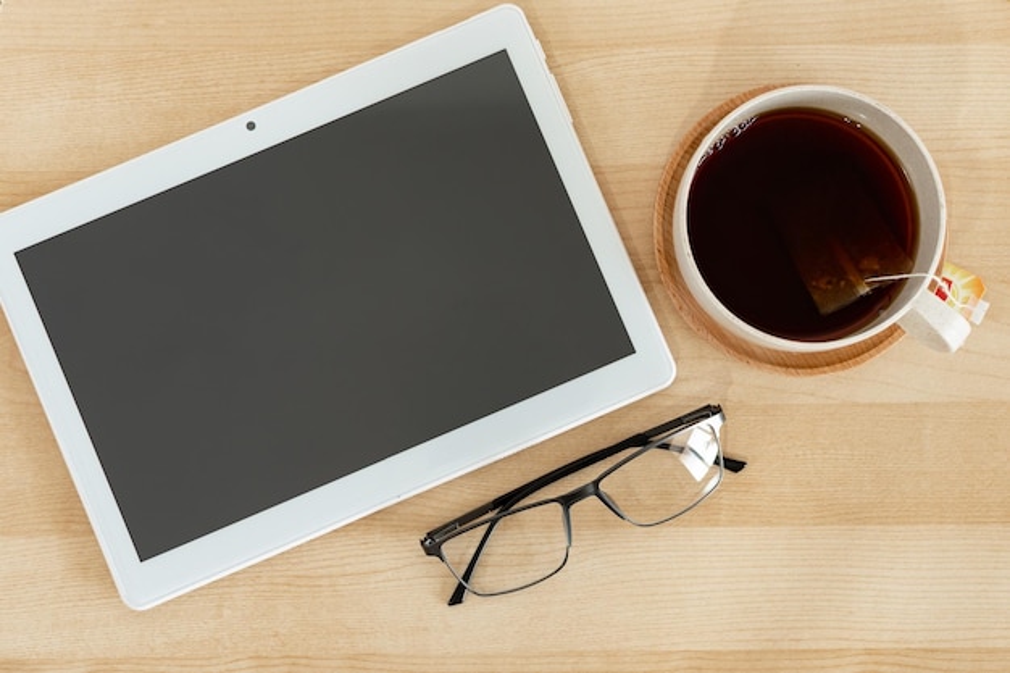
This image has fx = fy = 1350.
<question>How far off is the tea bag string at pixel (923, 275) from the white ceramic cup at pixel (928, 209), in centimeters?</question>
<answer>approx 2.6 centimeters</answer>
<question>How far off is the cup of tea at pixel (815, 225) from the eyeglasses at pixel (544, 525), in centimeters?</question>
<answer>approx 16.9 centimeters</answer>
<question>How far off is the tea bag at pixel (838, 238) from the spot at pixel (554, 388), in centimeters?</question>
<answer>approx 12.5 centimeters</answer>
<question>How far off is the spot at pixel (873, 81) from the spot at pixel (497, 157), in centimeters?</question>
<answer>approx 16.2 centimeters</answer>
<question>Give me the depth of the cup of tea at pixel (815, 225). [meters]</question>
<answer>The cup of tea at pixel (815, 225) sits about 0.524 meters away.</answer>
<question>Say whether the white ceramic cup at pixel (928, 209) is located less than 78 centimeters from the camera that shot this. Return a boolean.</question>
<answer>True</answer>
